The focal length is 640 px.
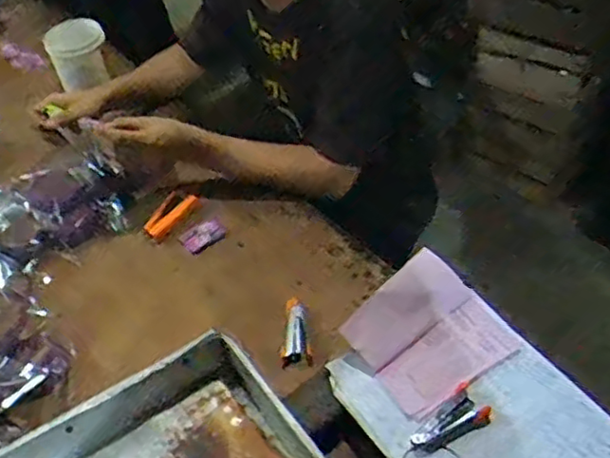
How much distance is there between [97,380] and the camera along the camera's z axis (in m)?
0.81

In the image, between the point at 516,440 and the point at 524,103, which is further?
the point at 524,103

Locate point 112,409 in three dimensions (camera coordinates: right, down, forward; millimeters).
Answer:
(-211, 197, 701)

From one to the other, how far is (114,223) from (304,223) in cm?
29.9

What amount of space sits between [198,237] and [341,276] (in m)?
0.23

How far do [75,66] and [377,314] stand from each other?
0.80m

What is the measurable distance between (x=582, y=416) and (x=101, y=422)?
1.709ft

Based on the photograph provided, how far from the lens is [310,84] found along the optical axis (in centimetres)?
114.7

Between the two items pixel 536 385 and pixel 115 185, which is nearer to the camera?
pixel 536 385

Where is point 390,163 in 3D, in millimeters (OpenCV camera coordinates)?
(166, -126, 1250)

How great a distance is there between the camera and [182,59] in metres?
1.28

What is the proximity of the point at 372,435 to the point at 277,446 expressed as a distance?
104 mm

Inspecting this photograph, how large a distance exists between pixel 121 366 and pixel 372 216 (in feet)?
2.41

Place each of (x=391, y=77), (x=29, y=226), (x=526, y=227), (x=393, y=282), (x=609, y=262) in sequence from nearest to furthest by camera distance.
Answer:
(x=393, y=282) → (x=29, y=226) → (x=391, y=77) → (x=609, y=262) → (x=526, y=227)

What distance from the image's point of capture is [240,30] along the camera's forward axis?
1.23 meters

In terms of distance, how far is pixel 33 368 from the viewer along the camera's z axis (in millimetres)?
800

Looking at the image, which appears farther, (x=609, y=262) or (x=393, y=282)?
(x=609, y=262)

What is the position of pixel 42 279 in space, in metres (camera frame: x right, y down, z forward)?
(-0.371, 0.072, 0.904)

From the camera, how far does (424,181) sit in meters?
1.32

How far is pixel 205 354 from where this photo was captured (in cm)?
72.4

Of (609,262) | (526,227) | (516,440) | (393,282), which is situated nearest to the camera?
(516,440)

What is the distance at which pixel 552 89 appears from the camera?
134.7cm

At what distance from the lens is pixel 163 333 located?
872 millimetres
